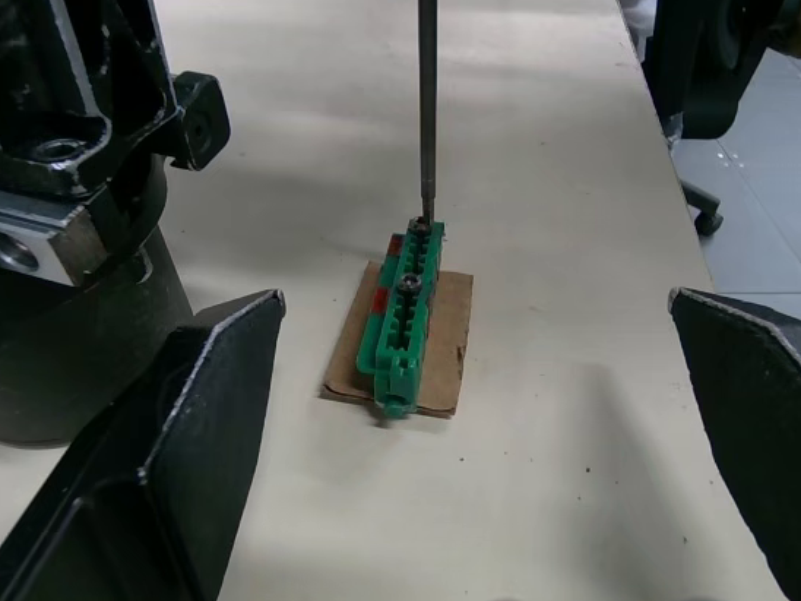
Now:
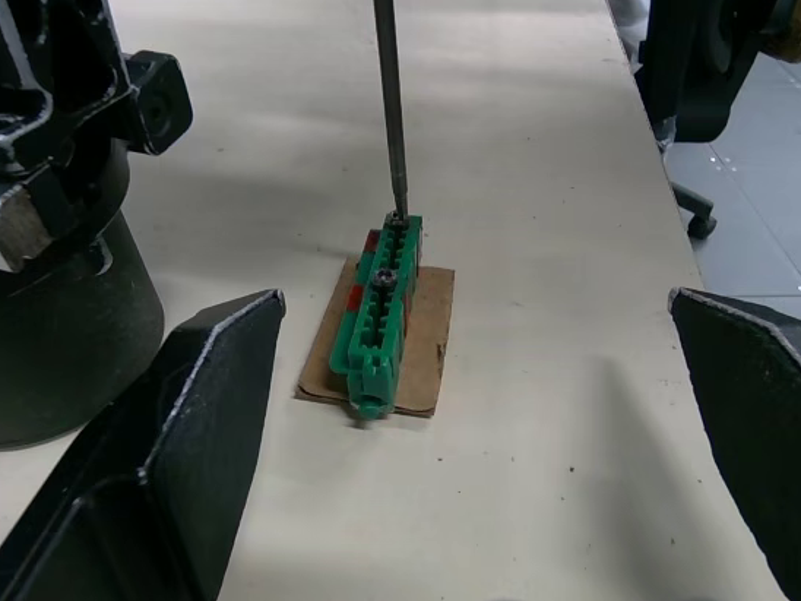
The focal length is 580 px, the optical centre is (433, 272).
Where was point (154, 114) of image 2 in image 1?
[196, 133]
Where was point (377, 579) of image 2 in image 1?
[404, 572]
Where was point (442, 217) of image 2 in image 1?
[460, 220]
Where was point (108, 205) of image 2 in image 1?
[150, 217]
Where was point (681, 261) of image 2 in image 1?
[691, 260]
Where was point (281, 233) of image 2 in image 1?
[303, 236]
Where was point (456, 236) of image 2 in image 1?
[473, 240]
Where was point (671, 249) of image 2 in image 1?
[680, 250]
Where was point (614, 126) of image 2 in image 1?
[626, 131]
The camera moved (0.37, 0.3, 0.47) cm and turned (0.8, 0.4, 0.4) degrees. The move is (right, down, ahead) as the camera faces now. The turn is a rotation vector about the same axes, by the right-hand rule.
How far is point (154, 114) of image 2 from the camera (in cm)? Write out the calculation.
Match in image 1: (196, 133)
Lens distortion: small
Corrected for the turn = (196, 133) rotated by (-0.8, -0.4, -0.4) degrees = (191, 143)
Shift in x = 191 - 154 = 37 px
Pixels from centre = 191 - 433 = -242 px
Depth = (focal length × move right - pixels from centre × move ahead) / shift = (580 × 0.37 - (-242) × 0.47) / 37 = (214.6 - (-113.74)) / 37 = 328.34 / 37 = 8.9 cm
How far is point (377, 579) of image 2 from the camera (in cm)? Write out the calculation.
Match in image 1: (404, 572)
Lens distortion: small
Corrected for the turn = (404, 572) rotated by (-0.8, -0.4, -0.4) degrees = (402, 583)
Shift in x = 402 - 377 = 25 px
Pixels from centre = 402 - 433 = -31 px
Depth = (focal length × move right - pixels from centre × move ahead) / shift = (580 × 0.37 - (-31) × 0.47) / 25 = (214.6 - (-14.57)) / 25 = 229.17 / 25 = 9.2 cm
